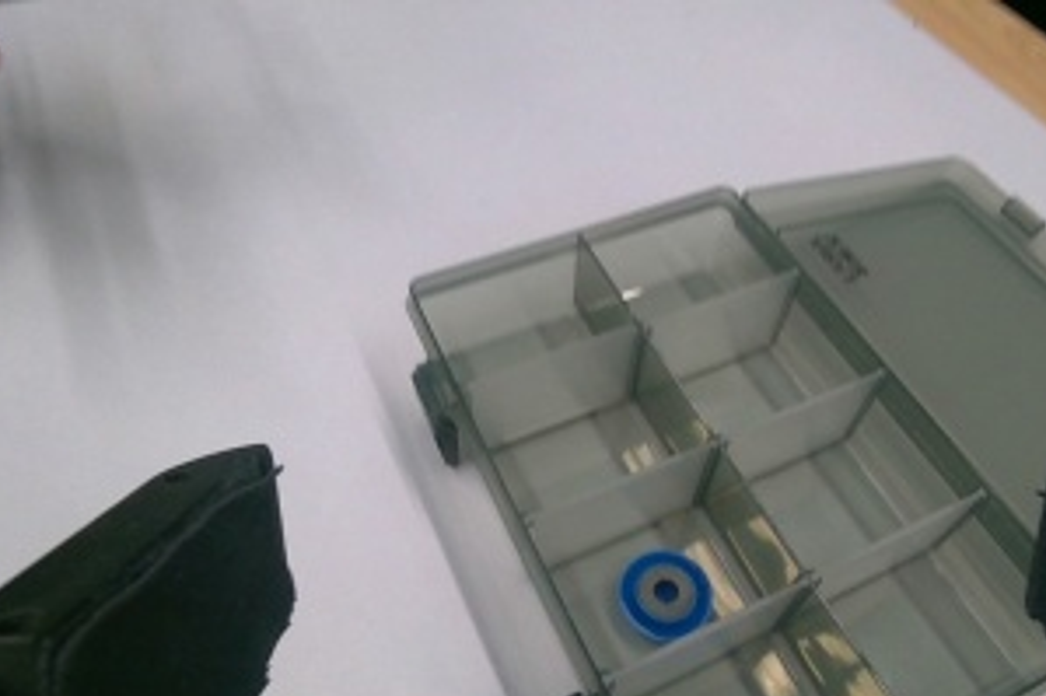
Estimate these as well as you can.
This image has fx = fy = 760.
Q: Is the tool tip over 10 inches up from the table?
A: No
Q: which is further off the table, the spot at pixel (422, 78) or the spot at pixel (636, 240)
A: The spot at pixel (636, 240) is higher.
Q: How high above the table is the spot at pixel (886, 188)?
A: Its height is 0.7 inches.
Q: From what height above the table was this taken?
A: The camera is at 9.2 inches.
